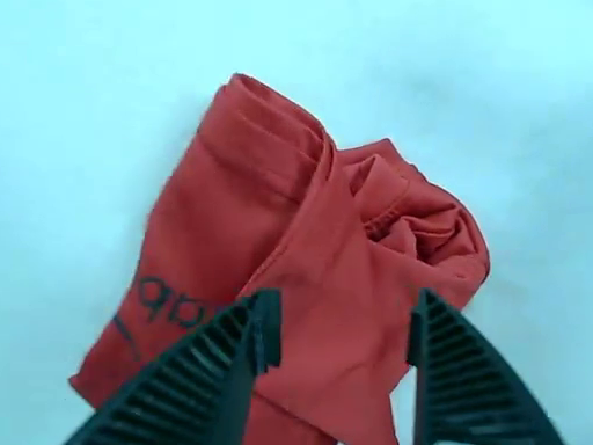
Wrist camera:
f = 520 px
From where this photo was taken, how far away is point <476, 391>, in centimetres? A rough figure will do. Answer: About 9cm
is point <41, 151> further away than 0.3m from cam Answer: Nope
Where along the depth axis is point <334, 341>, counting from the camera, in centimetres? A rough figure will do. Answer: About 21cm
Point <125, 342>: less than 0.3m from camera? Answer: Yep
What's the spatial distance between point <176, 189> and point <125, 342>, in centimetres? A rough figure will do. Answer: About 7cm
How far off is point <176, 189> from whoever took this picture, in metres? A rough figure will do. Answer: About 0.21m
